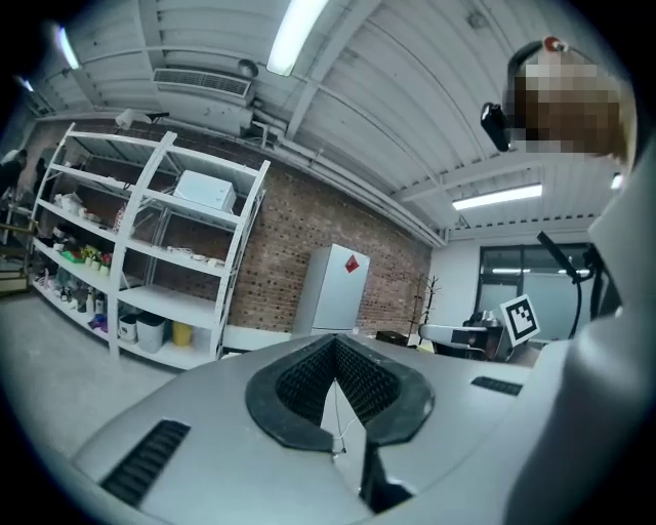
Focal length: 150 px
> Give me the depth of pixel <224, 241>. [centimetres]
approximately 155.6 centimetres
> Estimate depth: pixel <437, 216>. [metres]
approximately 2.819 metres
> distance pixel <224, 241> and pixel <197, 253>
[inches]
approximately 13.6 inches
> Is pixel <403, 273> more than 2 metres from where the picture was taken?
yes
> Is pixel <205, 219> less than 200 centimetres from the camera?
yes
